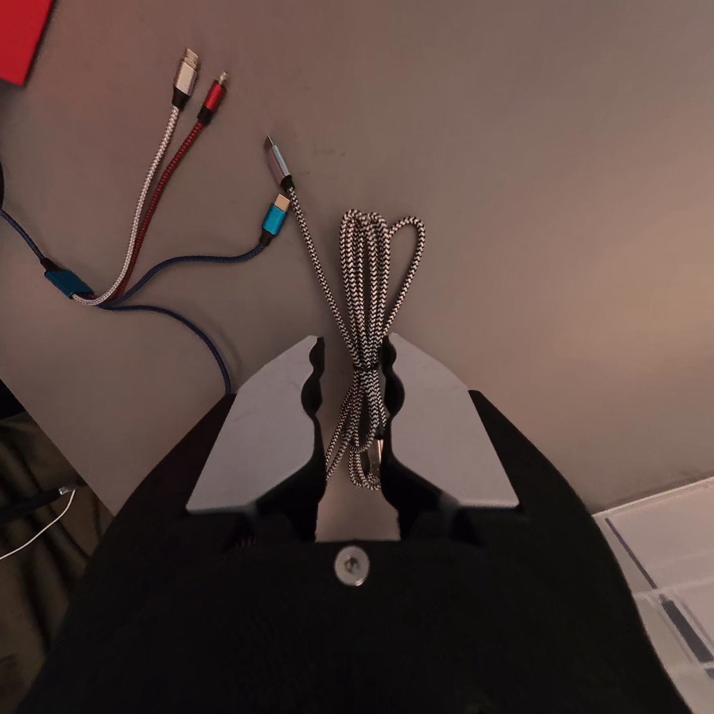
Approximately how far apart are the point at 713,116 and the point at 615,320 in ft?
0.278

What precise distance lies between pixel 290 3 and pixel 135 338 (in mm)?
229

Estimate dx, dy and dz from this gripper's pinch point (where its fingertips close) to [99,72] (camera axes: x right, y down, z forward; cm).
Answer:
(-16.1, -17.2, 4.3)

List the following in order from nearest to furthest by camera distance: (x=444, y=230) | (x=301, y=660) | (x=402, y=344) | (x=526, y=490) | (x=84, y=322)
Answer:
(x=301, y=660) → (x=526, y=490) → (x=402, y=344) → (x=444, y=230) → (x=84, y=322)

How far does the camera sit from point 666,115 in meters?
0.124

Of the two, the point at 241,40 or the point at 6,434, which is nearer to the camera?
the point at 241,40

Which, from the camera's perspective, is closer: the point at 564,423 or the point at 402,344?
the point at 402,344

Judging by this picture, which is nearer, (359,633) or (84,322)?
(359,633)

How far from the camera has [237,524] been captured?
6.1 centimetres

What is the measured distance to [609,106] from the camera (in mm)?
128

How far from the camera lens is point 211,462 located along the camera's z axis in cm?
7.2

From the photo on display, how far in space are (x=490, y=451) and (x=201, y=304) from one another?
203 millimetres

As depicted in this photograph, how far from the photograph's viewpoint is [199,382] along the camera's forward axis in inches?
8.82

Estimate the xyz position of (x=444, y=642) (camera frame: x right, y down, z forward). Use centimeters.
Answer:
(1.2, 4.0, 4.2)

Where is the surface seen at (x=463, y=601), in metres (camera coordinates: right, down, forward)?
(0.016, 0.038, 0.046)

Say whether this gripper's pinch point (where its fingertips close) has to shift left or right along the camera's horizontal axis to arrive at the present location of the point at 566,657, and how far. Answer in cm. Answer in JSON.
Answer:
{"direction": "right", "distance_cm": 3.0}

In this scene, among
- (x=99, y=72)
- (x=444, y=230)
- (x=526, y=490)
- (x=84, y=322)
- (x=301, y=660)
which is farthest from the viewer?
(x=84, y=322)

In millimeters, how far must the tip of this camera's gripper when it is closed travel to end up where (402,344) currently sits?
31

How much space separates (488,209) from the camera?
5.87 inches

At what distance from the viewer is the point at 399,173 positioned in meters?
0.156

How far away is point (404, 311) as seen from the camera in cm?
17.2

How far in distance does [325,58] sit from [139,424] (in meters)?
0.285

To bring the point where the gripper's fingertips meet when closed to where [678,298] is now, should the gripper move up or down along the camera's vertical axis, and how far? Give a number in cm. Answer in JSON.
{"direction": "up", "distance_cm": 2.0}

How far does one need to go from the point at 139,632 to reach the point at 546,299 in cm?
18.0

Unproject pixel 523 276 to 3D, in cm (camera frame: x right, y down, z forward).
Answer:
(8.4, -4.1, 15.2)

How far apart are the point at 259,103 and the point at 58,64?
0.495 ft

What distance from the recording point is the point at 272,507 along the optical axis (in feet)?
0.215
